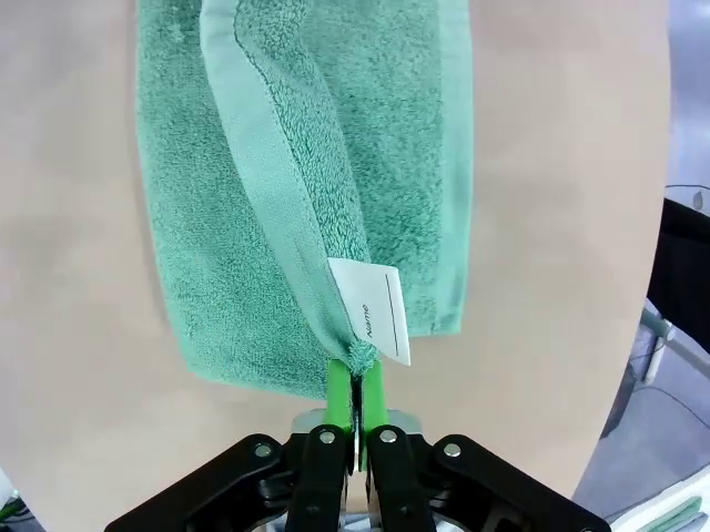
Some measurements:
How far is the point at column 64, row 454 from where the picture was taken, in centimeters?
25.0
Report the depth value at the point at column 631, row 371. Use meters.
0.921
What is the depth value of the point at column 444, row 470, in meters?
0.090
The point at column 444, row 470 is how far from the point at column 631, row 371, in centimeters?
114.1
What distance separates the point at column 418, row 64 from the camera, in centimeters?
18.4
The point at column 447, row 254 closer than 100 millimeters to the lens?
nope
